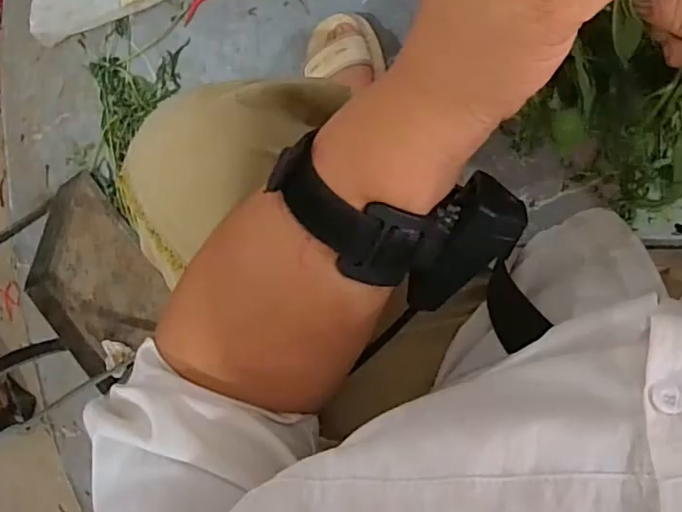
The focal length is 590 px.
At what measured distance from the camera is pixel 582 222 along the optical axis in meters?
0.40

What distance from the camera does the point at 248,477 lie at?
0.769 feet

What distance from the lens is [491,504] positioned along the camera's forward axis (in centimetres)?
17.0

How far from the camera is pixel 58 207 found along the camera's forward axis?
100.1 cm

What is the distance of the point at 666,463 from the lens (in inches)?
6.09

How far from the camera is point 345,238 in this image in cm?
23.7

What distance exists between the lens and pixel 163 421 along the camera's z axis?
9.19 inches

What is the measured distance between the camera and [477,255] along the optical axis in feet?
0.88
